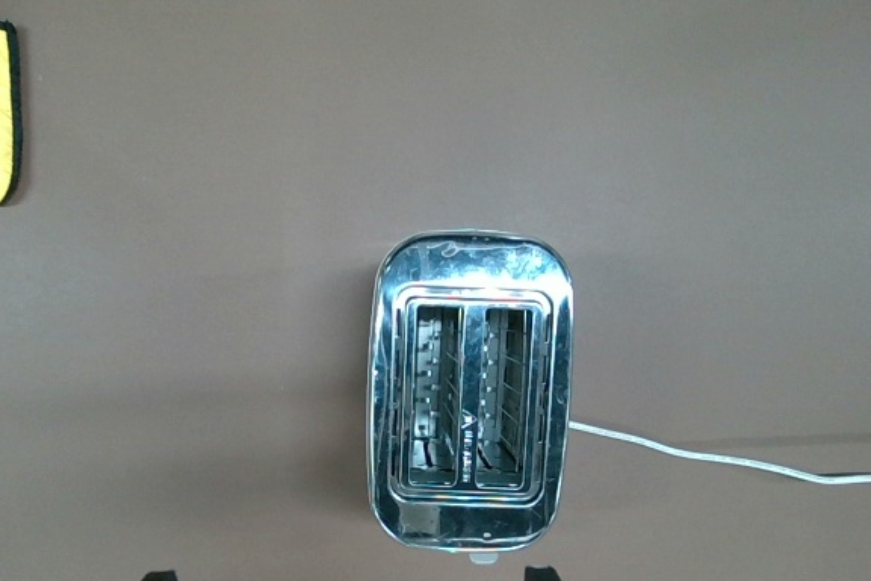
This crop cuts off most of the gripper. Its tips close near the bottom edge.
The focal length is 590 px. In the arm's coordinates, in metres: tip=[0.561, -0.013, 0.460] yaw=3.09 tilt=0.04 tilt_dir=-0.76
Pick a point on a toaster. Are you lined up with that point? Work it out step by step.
Toaster: pixel (469, 395)
Where the gripper would land: (386, 410)
Error right in the image ≈ 0.065 m
Error up in the image ≈ 0.008 m
Image right, in the arm's axes = (cos(yaw), sin(yaw)) = (cos(3.09), sin(3.09)) = (-0.999, 0.052)
Image up, in the arm's axes = (-sin(yaw), cos(yaw)) = (-0.052, -0.999)
Move = error right × image right + error up × image up = 0.065 × (-0.999, 0.052) + 0.008 × (-0.052, -0.999) = (-0.065, -0.005) m
Goal = tip + move = (0.561, -0.013) + (-0.065, -0.005) = (0.496, -0.018) m
Distance to move = √((-0.065)² + (-0.005)²) = 0.065 m
Lined up (within 0.02 m)? 0.065 ≥ 0.02, so no
